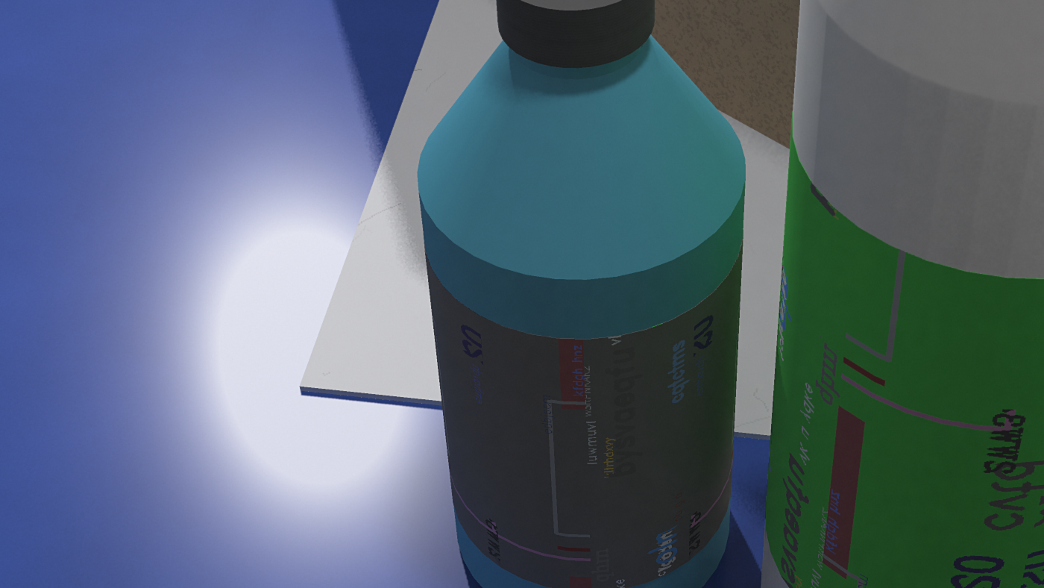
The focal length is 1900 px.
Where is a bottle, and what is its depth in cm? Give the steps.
Position in the image: (585, 304)
Endpoints: (429, 293), (740, 293)
Size in the image = 740 - 429 = 311 px
Actual size ≈ 6.4 cm
Depth = focal length * actual size / size in the image = 1900 * 6.4 / 311 = 39.1 cm
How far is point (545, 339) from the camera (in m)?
0.38
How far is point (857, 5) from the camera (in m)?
0.29
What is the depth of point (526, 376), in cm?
38.5
